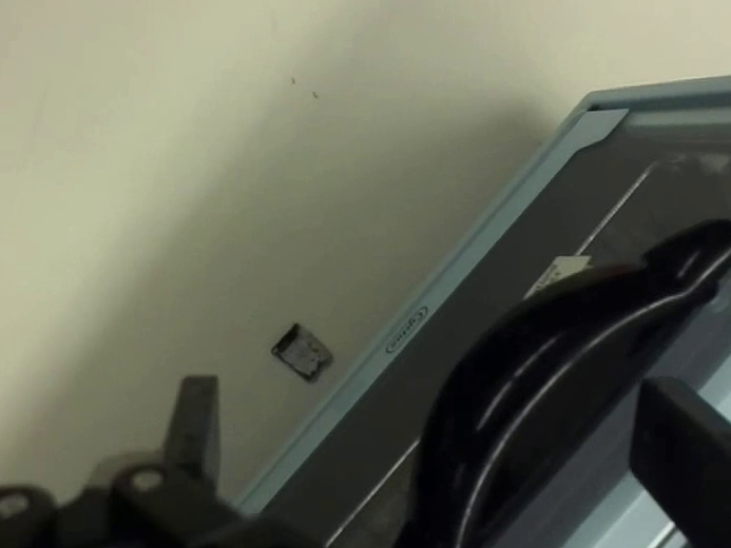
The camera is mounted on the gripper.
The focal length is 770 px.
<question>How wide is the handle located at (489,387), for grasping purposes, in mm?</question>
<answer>37 millimeters.</answer>
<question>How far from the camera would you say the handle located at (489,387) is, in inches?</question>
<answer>7.8 inches.</answer>
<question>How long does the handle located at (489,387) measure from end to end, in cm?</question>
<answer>11.0 centimeters.</answer>
